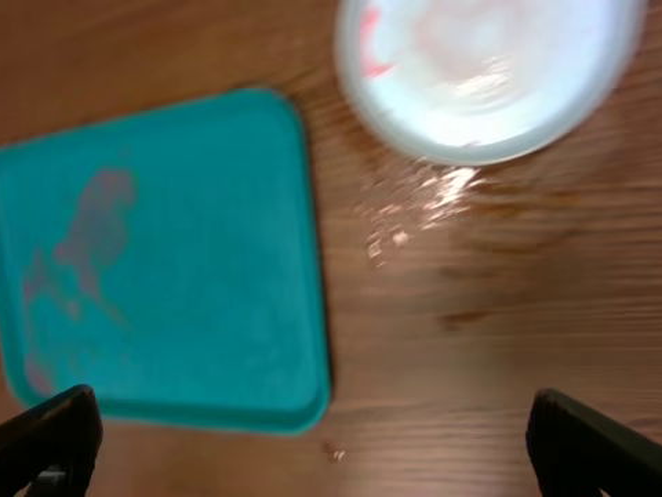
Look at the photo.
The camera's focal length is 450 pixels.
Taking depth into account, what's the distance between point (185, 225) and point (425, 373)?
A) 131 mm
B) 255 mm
B

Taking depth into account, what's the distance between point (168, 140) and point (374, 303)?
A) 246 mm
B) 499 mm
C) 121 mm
A

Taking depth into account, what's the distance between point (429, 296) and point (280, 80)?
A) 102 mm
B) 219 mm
B

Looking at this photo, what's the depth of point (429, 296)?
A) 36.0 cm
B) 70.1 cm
A

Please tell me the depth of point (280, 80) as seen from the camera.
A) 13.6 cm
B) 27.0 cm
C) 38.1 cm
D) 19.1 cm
C

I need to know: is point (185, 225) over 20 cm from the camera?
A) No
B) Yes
B

